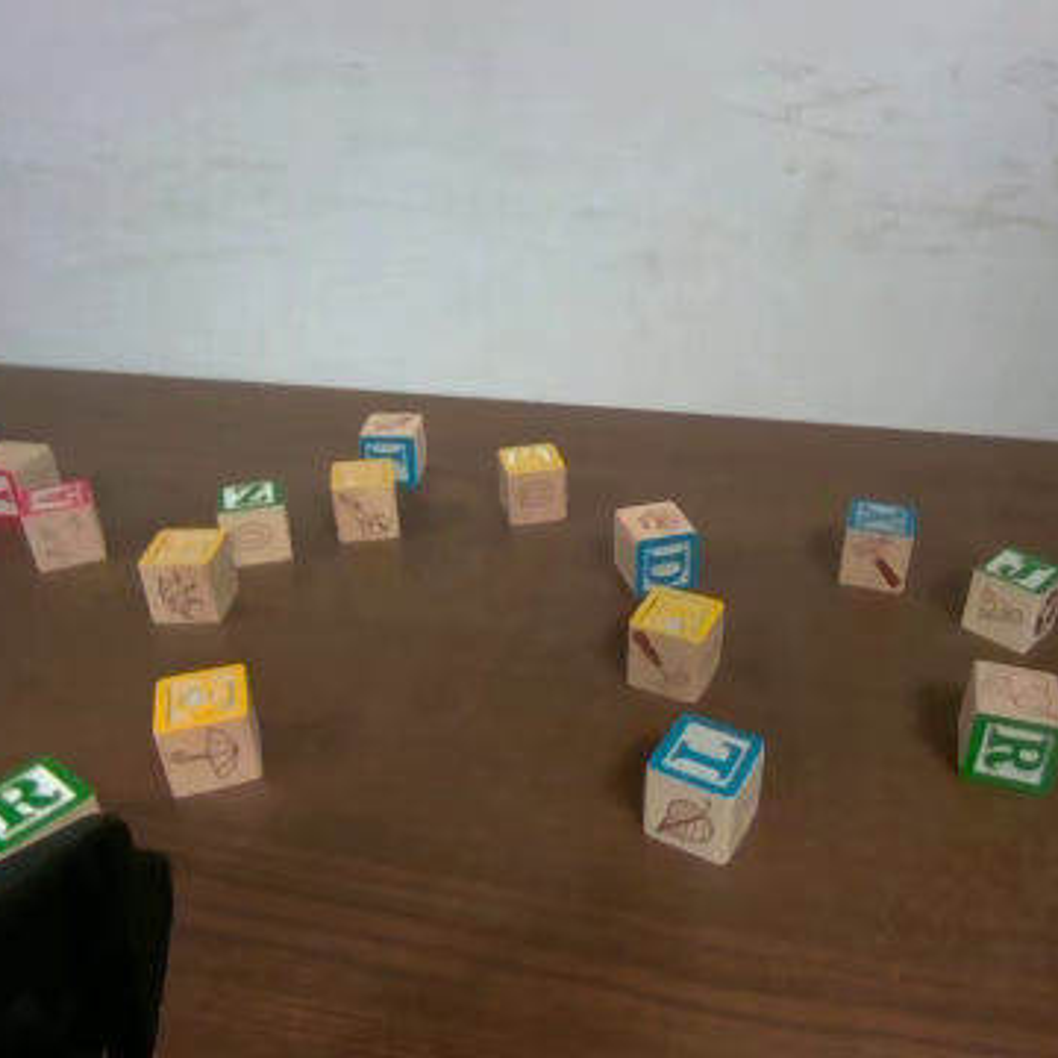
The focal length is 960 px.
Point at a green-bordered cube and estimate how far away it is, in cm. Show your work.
Location: (1012, 721)
Endpoints: (1001, 783), (1025, 670)
Size in the image = √((1025 - 1001)² + (783 - 670)²) = 116 px
Actual size ≈ 4.2 cm
Distance = focal length · actual size / size in the image = 960 · 4.2 / 116 = 34.8 cm
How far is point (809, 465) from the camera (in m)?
0.57
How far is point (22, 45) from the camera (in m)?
0.58
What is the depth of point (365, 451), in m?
0.52
